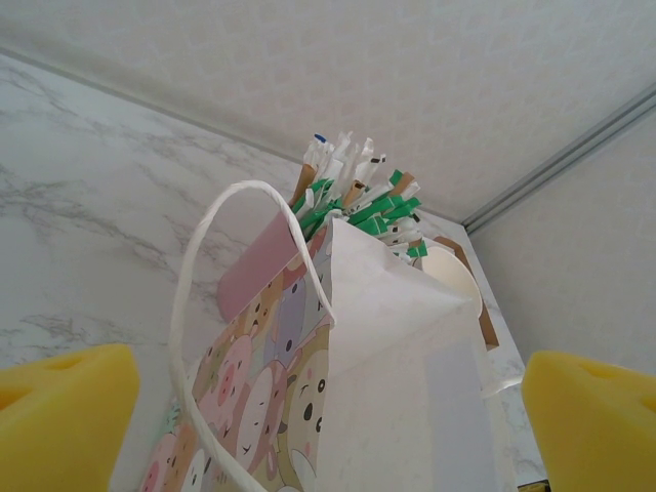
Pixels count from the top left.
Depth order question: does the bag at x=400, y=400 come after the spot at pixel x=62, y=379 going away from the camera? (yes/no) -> Yes.
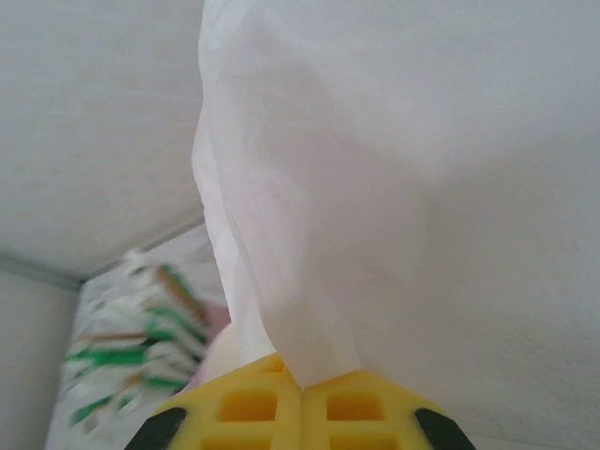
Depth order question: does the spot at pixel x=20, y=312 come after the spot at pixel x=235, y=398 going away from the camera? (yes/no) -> Yes.
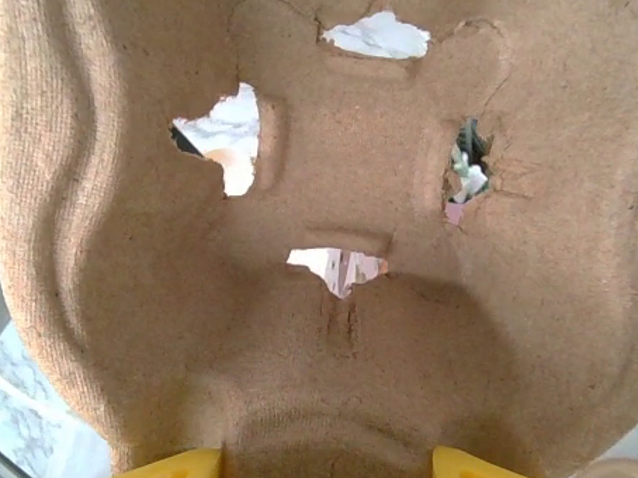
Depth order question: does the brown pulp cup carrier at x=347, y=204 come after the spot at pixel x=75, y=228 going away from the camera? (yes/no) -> Yes.
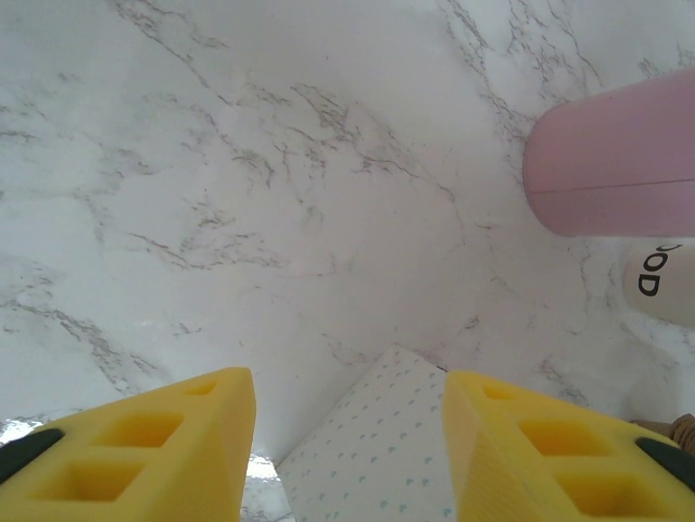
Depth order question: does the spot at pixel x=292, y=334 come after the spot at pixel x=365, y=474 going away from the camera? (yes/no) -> Yes.
